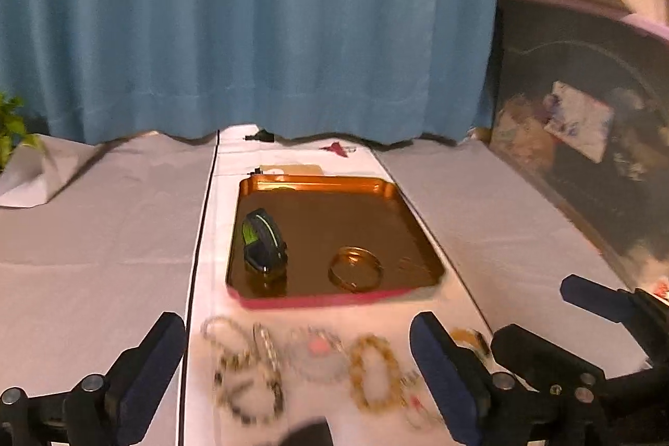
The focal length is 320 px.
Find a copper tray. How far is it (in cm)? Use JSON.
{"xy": [320, 215], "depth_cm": 46.8}
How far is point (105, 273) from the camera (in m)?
0.352
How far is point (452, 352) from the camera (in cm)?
8.5
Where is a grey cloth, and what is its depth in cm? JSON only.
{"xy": [51, 288], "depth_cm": 31.9}
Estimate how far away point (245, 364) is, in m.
0.274
